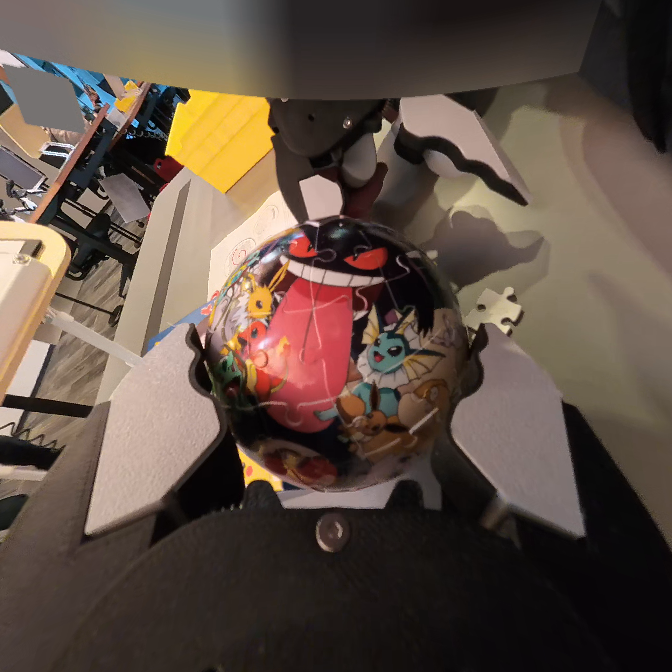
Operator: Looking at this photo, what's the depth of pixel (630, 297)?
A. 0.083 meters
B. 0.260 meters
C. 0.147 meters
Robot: C
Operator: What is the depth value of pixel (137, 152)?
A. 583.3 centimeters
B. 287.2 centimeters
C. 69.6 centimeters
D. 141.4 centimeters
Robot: B
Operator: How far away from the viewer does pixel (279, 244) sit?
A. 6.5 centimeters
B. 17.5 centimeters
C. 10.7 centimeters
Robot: C
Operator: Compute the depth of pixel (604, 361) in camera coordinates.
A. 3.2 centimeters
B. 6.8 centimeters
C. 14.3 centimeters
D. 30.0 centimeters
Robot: C
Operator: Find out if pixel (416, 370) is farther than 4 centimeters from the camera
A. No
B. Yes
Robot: B
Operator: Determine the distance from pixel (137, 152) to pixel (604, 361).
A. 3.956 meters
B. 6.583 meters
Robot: A
